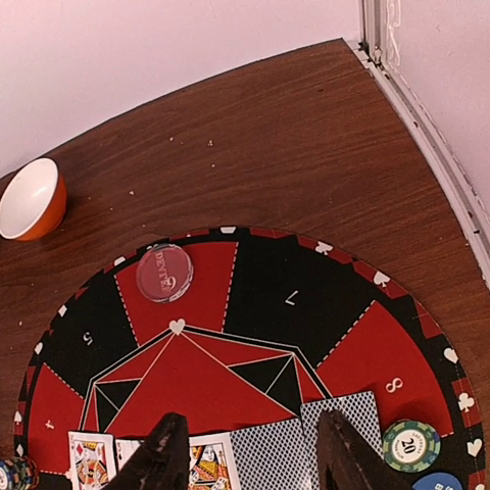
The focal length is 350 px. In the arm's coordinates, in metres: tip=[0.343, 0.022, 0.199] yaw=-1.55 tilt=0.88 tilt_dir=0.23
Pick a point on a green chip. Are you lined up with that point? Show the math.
Green chip: pixel (410, 443)
Where the gripper would land if it went straight down: (309, 406)
Gap right in the picture ≈ 0.077 m
Gap up in the picture ≈ -0.037 m
Picture right, in the arm's axes = (cos(yaw), sin(yaw)) = (cos(-1.55), sin(-1.55)) = (0.021, -1.000)
Picture up, in the arm's axes = (-sin(yaw), cos(yaw)) = (1.000, 0.021)
Move = gap right × picture right + gap up × picture up = 0.077 × (0.021, -1.000) + (-0.037) × (1.000, 0.021) = (-0.035, -0.078) m
New position = tip + move = (0.343, 0.022) + (-0.035, -0.078) = (0.308, -0.056) m
Length of the move = √((-0.035)² + (-0.078)²) = 0.085 m
Lined up (within 0.02 m)? 0.085 ≥ 0.02, so no
